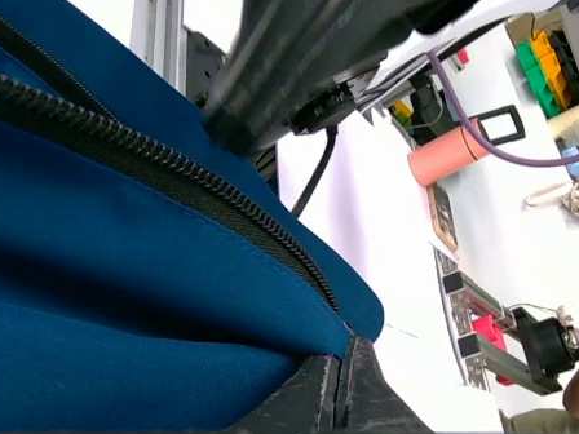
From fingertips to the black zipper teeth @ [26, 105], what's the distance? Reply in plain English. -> The black zipper teeth @ [26, 105] sits 3.8 inches from the gripper's fingertips.
